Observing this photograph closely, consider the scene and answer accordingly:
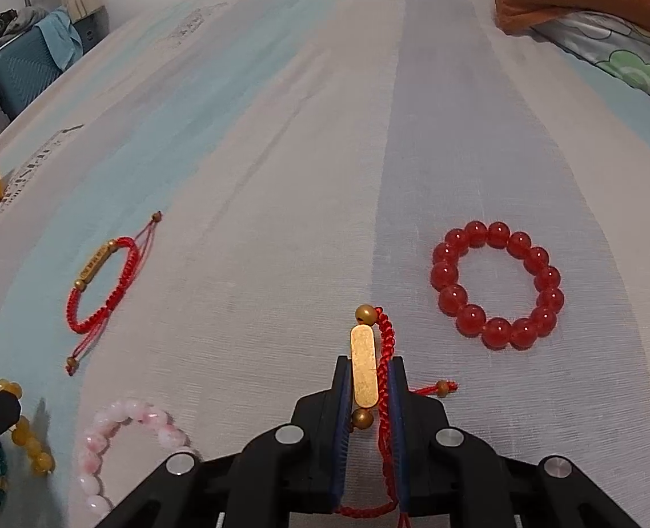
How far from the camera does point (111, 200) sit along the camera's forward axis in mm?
262

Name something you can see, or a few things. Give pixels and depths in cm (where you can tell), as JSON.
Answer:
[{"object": "red bead bracelet", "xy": [498, 284]}, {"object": "pink bead bracelet", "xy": [129, 441]}, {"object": "striped bedsheet", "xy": [307, 138], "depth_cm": 27.2}]

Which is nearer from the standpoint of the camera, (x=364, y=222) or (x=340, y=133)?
(x=364, y=222)

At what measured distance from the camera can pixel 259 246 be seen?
199 millimetres

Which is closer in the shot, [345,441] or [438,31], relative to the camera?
[345,441]

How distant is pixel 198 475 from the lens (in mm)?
63

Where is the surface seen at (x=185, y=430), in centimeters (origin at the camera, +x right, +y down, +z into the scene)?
(-6.5, 7.2, 13.6)

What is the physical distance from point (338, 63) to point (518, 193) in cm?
30.7

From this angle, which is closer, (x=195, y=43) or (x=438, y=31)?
(x=438, y=31)

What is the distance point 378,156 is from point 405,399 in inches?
7.69

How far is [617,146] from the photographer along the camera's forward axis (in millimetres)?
244

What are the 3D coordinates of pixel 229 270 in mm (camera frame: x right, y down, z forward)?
(-53, 3, 190)

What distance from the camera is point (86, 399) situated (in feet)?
0.487

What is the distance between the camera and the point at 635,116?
0.968ft

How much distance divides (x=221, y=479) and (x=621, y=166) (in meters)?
0.353

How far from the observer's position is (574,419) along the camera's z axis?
113 mm

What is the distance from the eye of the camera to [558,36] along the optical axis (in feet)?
1.460

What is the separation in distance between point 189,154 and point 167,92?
23.3 cm
